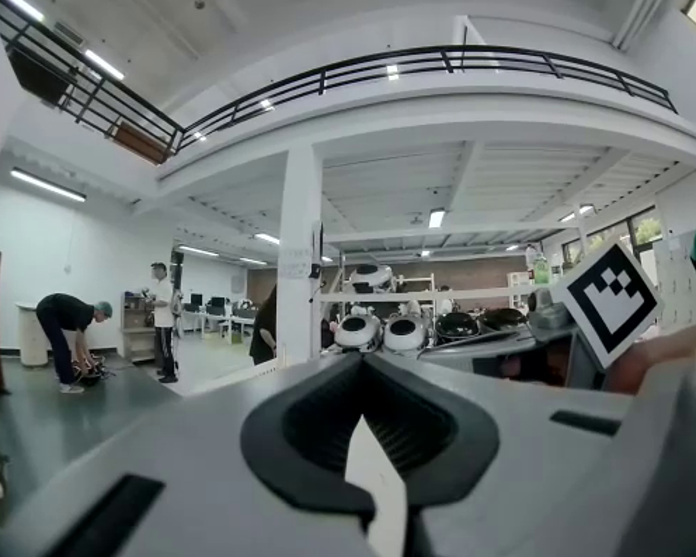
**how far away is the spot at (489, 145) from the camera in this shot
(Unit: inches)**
66.3 inches.

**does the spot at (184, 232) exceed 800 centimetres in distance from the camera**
No.

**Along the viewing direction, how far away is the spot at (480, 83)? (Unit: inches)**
41.2 inches.

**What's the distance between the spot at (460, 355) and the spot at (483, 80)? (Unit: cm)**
205.8 centimetres.

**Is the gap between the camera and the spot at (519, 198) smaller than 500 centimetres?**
Yes.

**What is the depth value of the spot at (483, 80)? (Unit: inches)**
40.9 inches.

